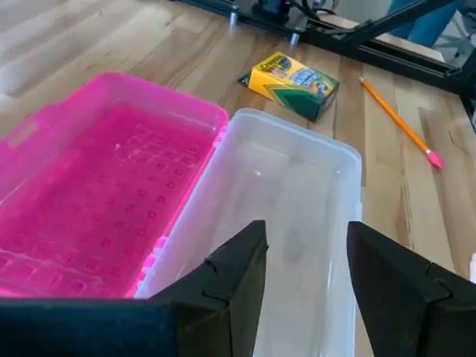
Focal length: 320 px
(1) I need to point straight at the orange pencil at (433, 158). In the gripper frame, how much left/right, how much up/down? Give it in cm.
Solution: 18.0 to the right, 5.5 down
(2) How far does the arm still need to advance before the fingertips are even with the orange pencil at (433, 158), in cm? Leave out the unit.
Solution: 29.6
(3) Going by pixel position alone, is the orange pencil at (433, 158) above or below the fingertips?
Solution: above
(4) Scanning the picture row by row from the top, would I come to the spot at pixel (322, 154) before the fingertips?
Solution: yes
